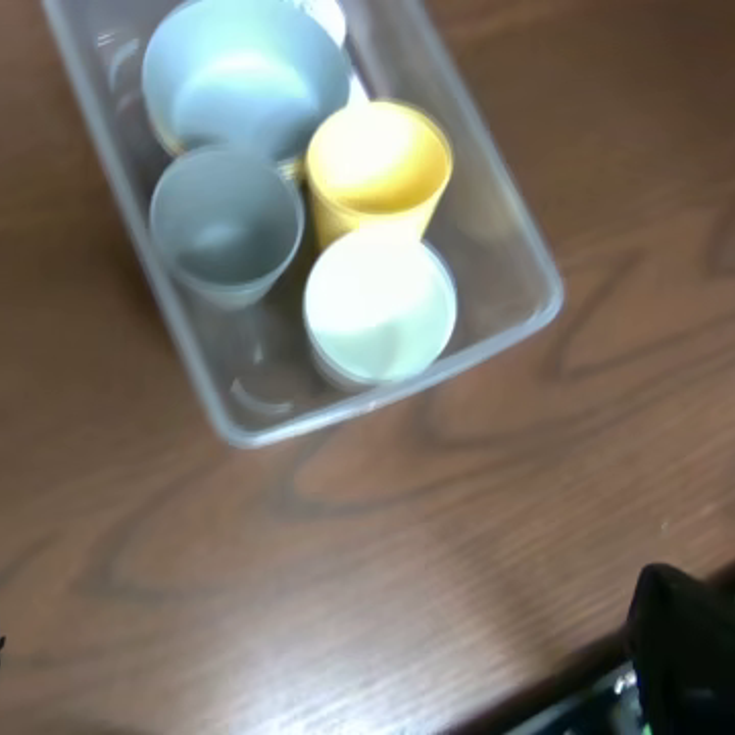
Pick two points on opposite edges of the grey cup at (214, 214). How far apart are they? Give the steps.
Actual span ≈ 7.9 cm
Endpoints: (163, 174), (284, 268)
Span in the image = sqrt((284 - 163)^2 + (268 - 174)^2) = 153 px
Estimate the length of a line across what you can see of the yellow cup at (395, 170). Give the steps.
Actual span ≈ 7.4 cm
Endpoints: (309, 178), (452, 165)
Span in the image = sqrt((452 - 309)^2 + (178 - 165)^2) = 144 px
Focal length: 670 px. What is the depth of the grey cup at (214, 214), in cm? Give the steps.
Depth = focal length * actual span / span in the image = 670 * 7.9 / 153 = 34.6 cm
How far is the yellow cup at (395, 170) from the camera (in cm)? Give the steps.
Depth = focal length * actual span / span in the image = 670 * 7.4 / 144 = 34.4 cm
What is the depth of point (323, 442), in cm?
40.5
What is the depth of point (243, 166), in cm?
34.6
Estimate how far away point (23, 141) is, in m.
0.430
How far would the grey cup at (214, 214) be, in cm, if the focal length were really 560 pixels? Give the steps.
Depth = focal length * actual span / span in the image = 560 * 7.9 / 153 = 28.9 cm
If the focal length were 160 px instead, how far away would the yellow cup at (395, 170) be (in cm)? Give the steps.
Depth = focal length * actual span / span in the image = 160 * 7.4 / 144 = 8.2 cm
